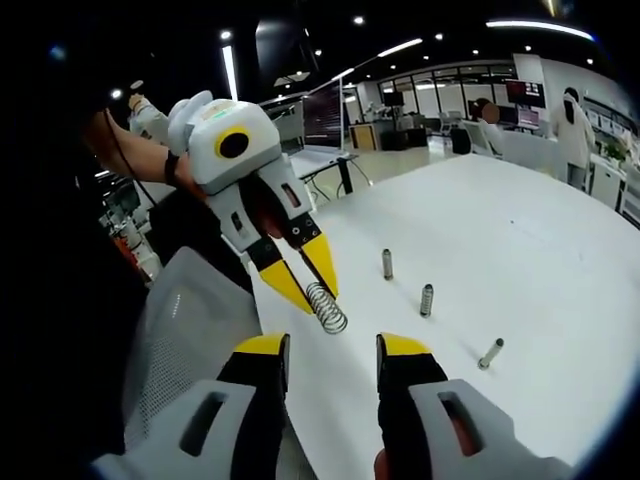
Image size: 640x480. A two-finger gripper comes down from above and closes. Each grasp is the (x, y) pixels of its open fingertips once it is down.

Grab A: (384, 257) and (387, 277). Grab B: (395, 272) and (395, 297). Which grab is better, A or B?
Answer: A

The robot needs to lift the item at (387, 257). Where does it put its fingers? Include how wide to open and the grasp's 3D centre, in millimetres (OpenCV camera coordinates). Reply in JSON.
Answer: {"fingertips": [[372, 266], [403, 264]], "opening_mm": 52, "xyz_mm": [98, 35, 336]}

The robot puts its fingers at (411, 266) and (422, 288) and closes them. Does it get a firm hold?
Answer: No

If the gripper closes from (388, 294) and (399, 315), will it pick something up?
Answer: No

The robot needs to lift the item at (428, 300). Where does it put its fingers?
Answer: [[420, 292], [434, 313]]

